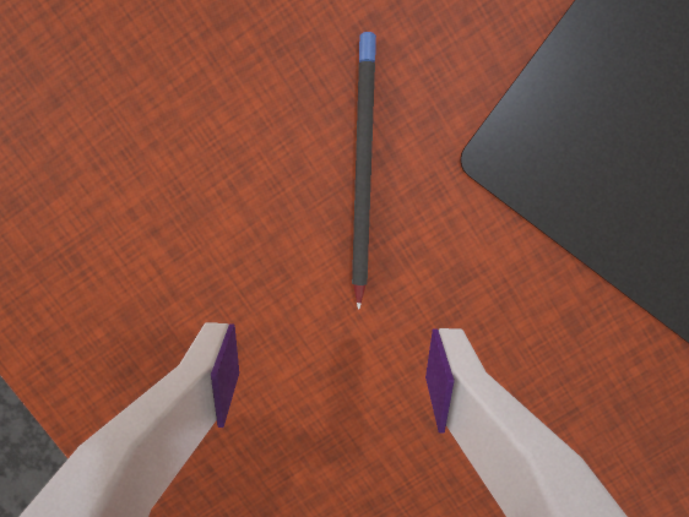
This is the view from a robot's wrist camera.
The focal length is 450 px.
Prompt: How far into the scene is the surface at (386, 103), counting from the camera (centimetres)? Roughly is fine. Don't use digits.
Response: Twenty-three centimetres

Prompt: How far into the scene is the surface at (646, 79), counting from the camera (centimetres)? Roughly is fine. Don't use digits.
Response: Twenty-three centimetres

Prompt: How far into the scene is the pen at (363, 162), counting from the camera (centimetres)? Roughly is fine. Don't use digits.
Response: Twenty-two centimetres

Prompt: How far into the scene is the surface at (613, 216), counting from the camera (centimetres)? Roughly is fine. Don't use digits.
Response: Twenty-four centimetres

Prompt: How far into the scene is the surface at (495, 276), counting from the camera (centimetres)? Roughly is fine. Don't use digits.
Response: Twenty-four centimetres

Prompt: How far into the scene is the surface at (687, 39), counting from the camera (centimetres)? Roughly is fine. Don't use digits.
Response: Twenty-two centimetres

Prompt: Which is closer to where the photo was taken from, the surface at (223, 326) or the surface at (644, 110)?
Response: The surface at (223, 326)

Prompt: Please give distance of the pen at (363, 162) from the surface at (223, 326). Measure in centimetres. Roughly is fine. Don't use digits.
Response: Twelve centimetres

